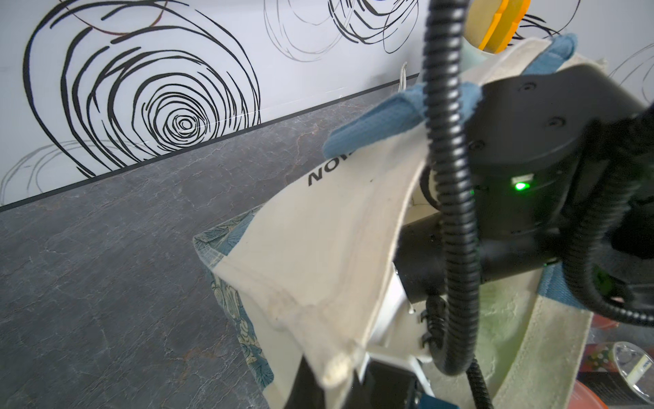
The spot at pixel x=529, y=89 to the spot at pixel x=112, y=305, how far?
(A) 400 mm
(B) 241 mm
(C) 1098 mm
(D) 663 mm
(A)
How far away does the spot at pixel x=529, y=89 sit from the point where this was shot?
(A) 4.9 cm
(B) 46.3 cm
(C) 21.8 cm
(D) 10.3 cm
(D)
